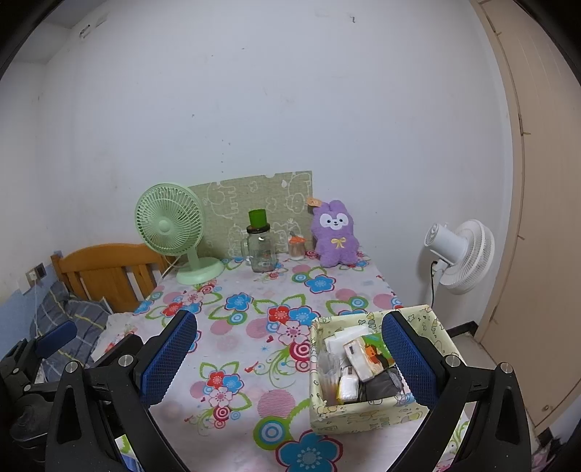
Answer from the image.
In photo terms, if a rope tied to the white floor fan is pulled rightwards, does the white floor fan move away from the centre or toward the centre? Away from the centre
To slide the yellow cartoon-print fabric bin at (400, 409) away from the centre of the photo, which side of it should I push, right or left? Left
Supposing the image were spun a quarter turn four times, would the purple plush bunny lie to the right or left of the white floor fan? Left
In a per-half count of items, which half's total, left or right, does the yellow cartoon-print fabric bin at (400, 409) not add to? Left
